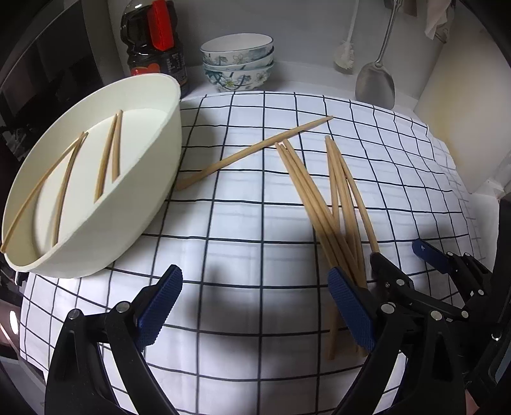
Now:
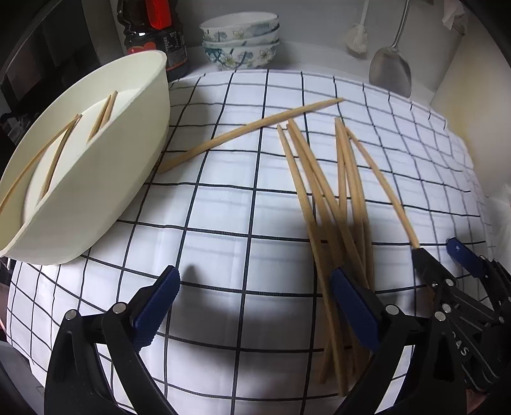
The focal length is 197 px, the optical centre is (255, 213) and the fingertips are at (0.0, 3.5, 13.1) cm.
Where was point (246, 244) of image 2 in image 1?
[259, 249]
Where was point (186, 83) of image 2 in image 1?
[189, 104]
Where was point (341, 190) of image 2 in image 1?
[333, 200]
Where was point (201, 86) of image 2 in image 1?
[204, 108]
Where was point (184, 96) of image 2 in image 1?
[189, 117]
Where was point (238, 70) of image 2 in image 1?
[237, 91]
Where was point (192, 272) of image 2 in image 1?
[217, 274]
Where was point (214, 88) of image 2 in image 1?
[217, 110]
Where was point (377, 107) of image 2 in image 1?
[363, 122]
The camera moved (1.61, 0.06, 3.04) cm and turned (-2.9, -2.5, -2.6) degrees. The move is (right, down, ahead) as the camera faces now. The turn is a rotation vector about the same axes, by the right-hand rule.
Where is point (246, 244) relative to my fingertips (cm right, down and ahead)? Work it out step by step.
In image 1: (259, 249)
Lens distortion: small
Without the rotation = (259, 249) rotated by (2.9, 2.5, 2.6) degrees = (266, 239)
Disparity in x = 266 - 246 = 20 px
Pixels from centre = 266 - 255 = 11 px
Depth = (focal length * move right - pixels from centre * move ahead) / disparity = (197 * 1.61 - 11 * 3.04) / 20 = (317.17 - 33.44) / 20 = 283.73 / 20 = 14.2 cm
Right of the camera = (x - centre x) * depth / focal length = (246 - 255) * 14.2 / 197 = -0.6 cm
Down from the camera = (y - centre y) * depth / focal length = (244 - 213) * 14.2 / 197 = 2.2 cm
Offset = (right, down, depth) - fingertips = (-0.6, 2.2, 14.2) - (0.0, 3.5, 13.1) = (-0.6, -1.3, 1.1) cm
Between the fingers? maybe
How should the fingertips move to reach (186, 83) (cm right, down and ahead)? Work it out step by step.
In image 1: (189, 104)
Lens distortion: too large to triangulate
Depth: about 21.9 cm
Right of the camera: about -9.7 cm
Down from the camera: about -18.4 cm
Offset = (right, down, depth) - fingertips = (-9.7, -18.4, 21.9) - (0.0, 3.5, 13.1) = (-9.7, -21.9, 8.8) cm
Between the fingers? no
